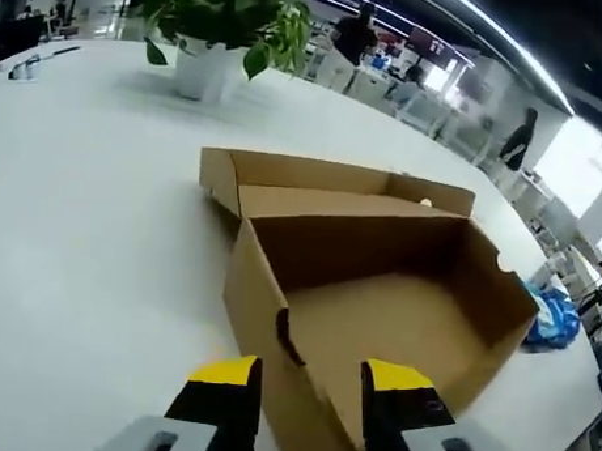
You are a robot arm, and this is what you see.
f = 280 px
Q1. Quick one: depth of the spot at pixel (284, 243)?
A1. ~19.8 cm

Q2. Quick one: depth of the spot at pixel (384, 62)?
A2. ~416.8 cm

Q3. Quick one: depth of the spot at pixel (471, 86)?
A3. ~258.4 cm

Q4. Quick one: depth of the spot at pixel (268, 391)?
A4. ~13.7 cm

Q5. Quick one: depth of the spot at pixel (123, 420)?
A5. ~11.5 cm

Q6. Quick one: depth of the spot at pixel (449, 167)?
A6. ~80.7 cm

